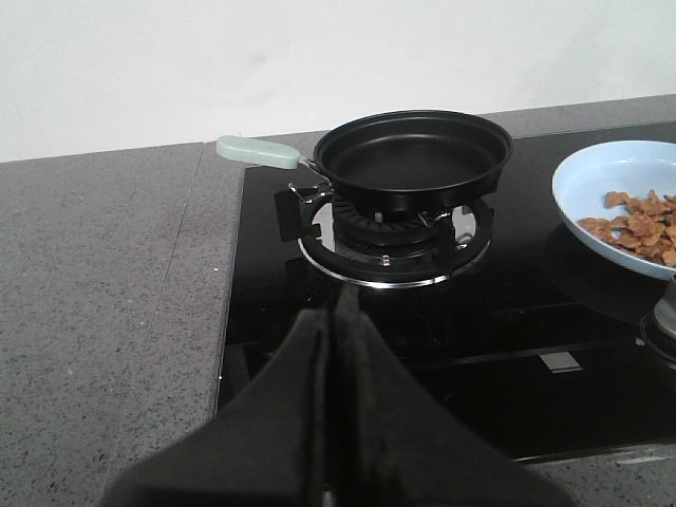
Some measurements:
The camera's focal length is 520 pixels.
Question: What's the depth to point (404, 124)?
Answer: 50.4 cm.

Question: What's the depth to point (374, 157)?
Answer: 49.2 cm.

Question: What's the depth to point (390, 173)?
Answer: 46.9 cm.

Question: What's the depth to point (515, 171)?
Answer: 57.5 cm.

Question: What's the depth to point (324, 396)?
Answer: 9.3 cm.

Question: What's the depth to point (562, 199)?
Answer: 46.8 cm.

